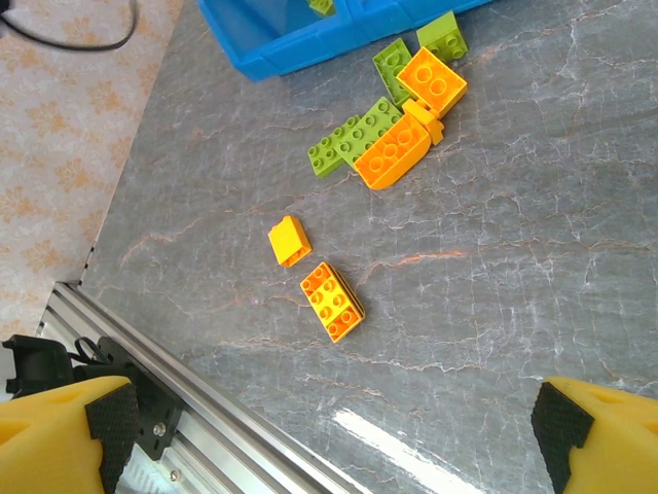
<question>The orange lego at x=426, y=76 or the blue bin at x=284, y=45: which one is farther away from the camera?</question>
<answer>blue bin</answer>
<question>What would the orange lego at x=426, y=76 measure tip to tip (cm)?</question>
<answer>5.1</answer>
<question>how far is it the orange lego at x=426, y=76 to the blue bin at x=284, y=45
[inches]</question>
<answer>6.1</answer>
